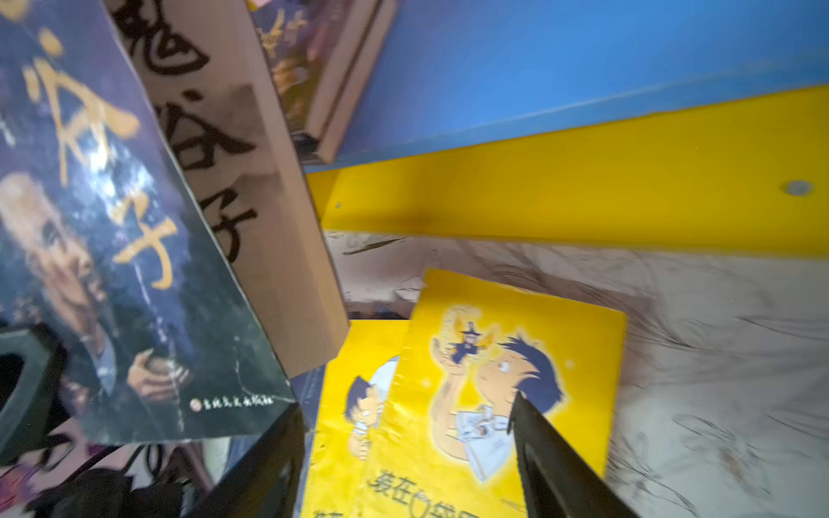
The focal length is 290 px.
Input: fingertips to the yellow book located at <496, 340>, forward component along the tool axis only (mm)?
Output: 97 millimeters
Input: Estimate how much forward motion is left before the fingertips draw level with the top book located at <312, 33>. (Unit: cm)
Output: 23.5 centimeters
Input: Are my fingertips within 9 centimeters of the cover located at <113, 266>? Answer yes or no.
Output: no
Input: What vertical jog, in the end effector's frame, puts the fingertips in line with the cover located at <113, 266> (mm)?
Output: 33 millimeters up
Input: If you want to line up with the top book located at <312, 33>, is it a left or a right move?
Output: left
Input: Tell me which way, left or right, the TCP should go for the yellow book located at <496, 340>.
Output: right
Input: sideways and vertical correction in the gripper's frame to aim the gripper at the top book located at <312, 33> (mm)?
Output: 75 millimeters to the left, then 131 millimeters up
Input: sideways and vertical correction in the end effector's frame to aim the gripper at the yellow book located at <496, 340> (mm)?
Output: 66 millimeters to the right, then 59 millimeters down
